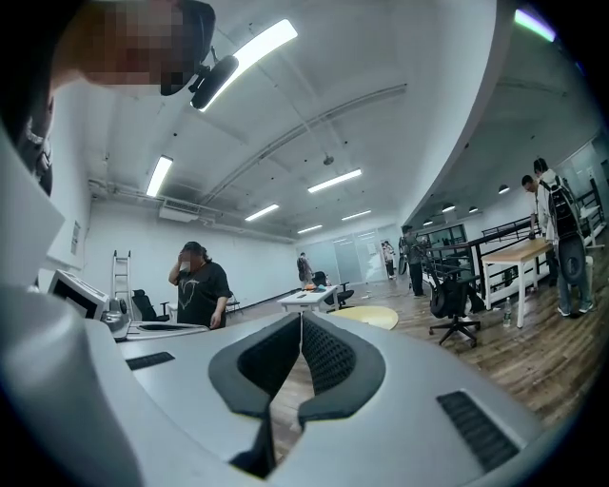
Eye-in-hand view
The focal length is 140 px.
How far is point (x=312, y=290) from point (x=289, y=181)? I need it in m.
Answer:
about 3.26m
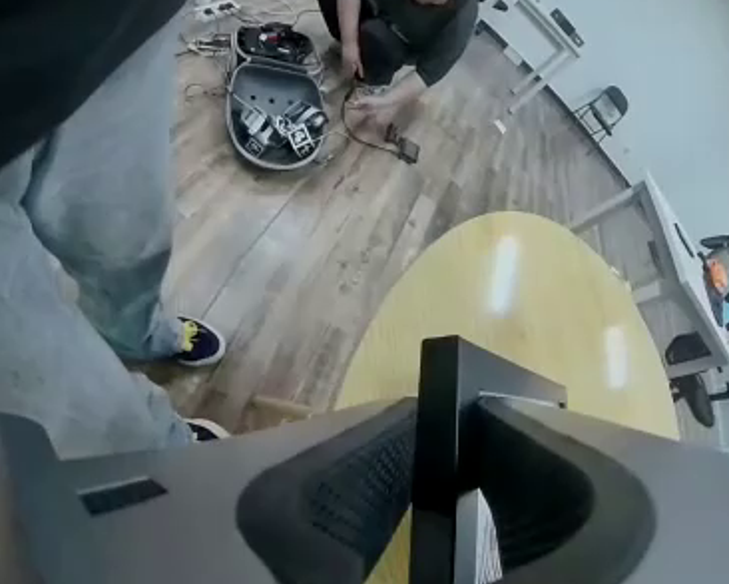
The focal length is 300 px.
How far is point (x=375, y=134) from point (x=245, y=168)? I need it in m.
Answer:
about 0.63m
